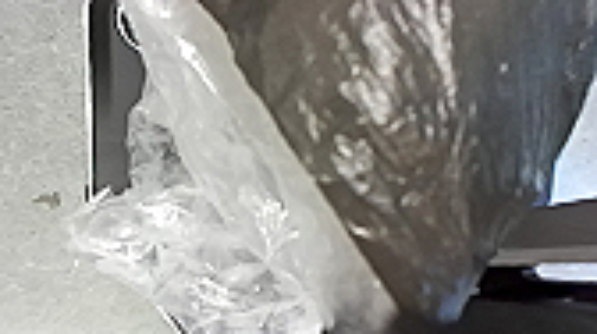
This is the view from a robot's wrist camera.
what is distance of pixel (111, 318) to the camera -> About 0.65 m.
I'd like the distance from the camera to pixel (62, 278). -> About 0.61 m.
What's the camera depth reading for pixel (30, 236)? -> About 0.57 m.
